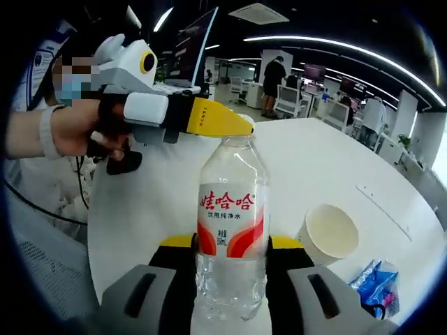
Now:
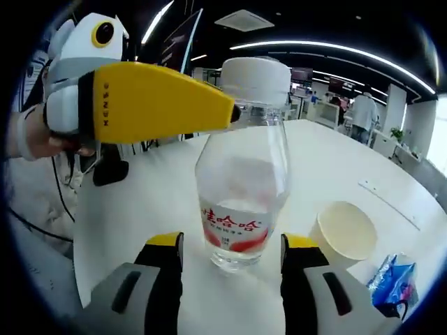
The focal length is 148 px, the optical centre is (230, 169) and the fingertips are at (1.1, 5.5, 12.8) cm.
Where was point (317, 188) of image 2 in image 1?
[314, 189]
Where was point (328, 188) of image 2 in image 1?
[325, 189]
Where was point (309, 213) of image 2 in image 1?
[303, 212]
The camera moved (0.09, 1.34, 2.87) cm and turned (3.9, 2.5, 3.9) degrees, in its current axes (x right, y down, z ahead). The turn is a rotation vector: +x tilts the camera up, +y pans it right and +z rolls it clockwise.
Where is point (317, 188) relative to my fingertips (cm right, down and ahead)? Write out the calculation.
Match in image 1: (314, 189)
Lens distortion: too large to triangulate
Depth ≈ 25.9 cm
Right of the camera ≈ 17.6 cm
Down from the camera ≈ 4.0 cm
From the fingertips = (right, down, depth) - fingertips = (17.6, 4.0, 25.9) - (1.1, 5.5, 12.8) = (16.5, -1.5, 13.1) cm
If I closed now, would that point be between the fingertips? no
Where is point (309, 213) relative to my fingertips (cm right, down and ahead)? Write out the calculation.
Match in image 1: (303, 212)
Lens distortion: too large to triangulate
Depth ≈ 20.5 cm
Right of the camera ≈ 12.8 cm
Down from the camera ≈ 7.1 cm
From the fingertips = (right, down, depth) - fingertips = (12.8, 7.1, 20.5) - (1.1, 5.5, 12.8) = (11.7, 1.6, 7.7) cm
If I closed now, would that point be between the fingertips? no
